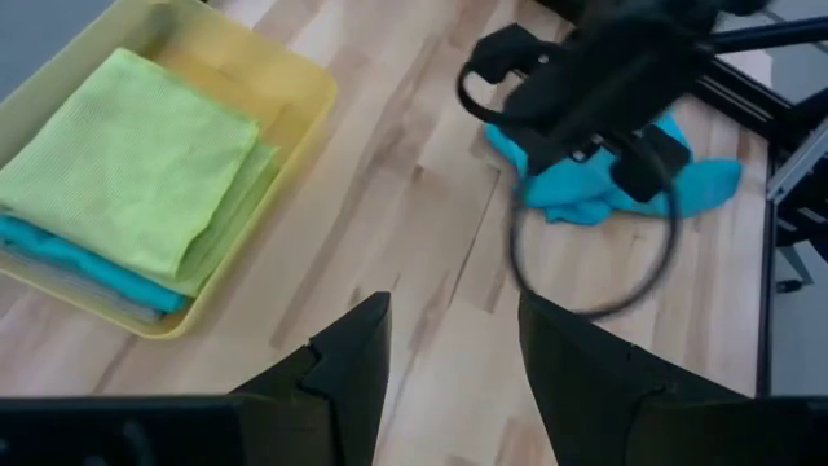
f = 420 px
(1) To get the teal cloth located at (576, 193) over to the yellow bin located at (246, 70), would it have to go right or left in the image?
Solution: left
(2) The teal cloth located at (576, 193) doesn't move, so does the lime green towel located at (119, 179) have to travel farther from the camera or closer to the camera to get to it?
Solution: farther
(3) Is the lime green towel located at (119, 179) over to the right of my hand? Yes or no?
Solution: no
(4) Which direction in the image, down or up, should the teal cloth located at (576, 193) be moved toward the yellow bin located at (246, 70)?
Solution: up
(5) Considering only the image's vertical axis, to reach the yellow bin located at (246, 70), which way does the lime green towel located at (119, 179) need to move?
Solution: up
